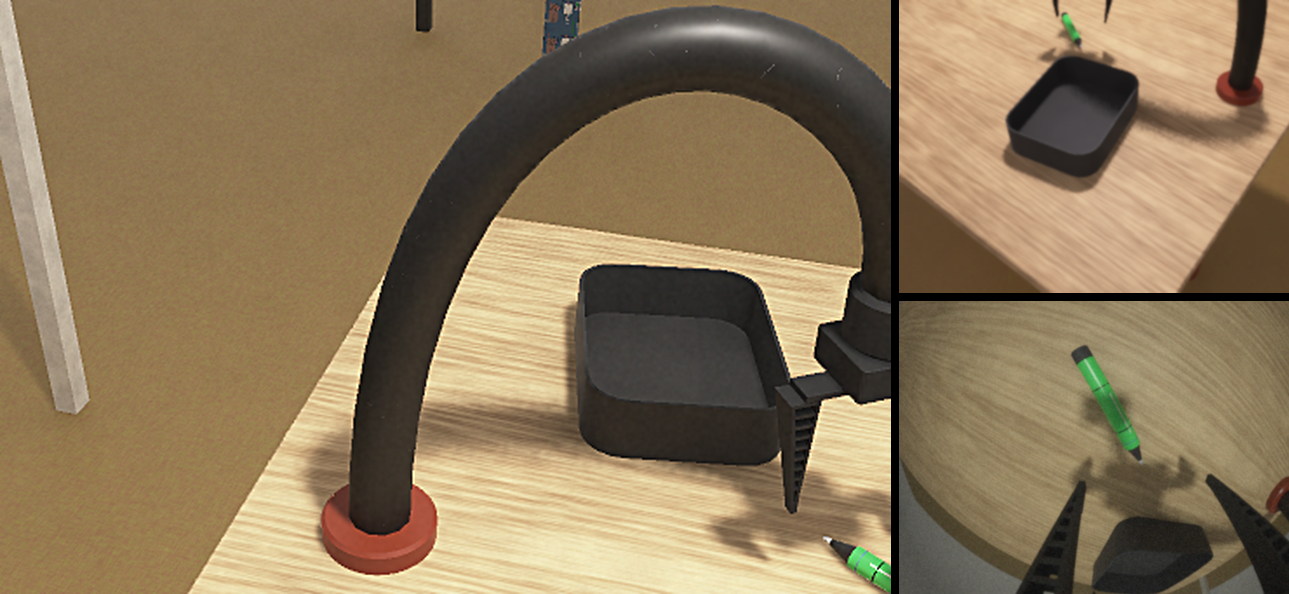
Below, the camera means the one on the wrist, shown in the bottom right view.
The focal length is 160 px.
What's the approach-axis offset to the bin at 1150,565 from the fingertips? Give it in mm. 58 millimeters or so.
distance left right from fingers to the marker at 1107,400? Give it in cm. 3.3 centimeters to the left.
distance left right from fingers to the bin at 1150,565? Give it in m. Roughly 0.061 meters to the right for the bin at 1150,565.
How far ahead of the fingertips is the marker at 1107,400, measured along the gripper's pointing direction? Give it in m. 0.053 meters more.
